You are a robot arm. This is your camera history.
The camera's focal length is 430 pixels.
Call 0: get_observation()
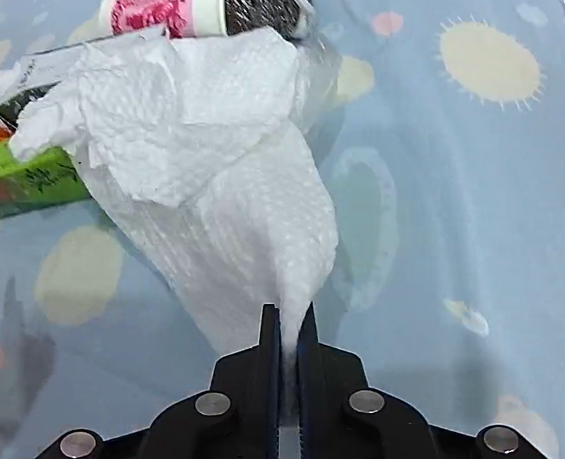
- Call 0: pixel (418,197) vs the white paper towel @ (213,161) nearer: The white paper towel @ (213,161).
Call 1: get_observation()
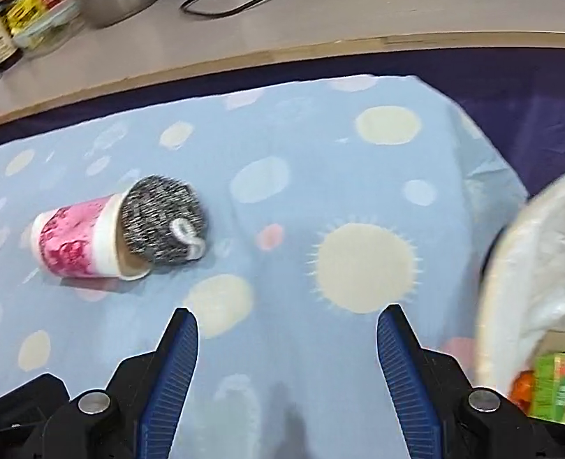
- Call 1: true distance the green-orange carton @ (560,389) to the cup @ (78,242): 14.6 in.
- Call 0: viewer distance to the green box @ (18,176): 7.5 in.
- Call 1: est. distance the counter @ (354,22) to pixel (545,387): 15.3 in.
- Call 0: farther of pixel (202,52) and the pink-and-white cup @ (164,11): The pink-and-white cup @ (164,11).
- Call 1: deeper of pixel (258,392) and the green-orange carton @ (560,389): The green-orange carton @ (560,389).
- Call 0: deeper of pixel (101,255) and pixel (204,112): Pixel (101,255).
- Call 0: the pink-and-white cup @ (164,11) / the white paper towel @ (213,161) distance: 5.0 in.
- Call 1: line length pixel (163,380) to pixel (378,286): 6.8 in.
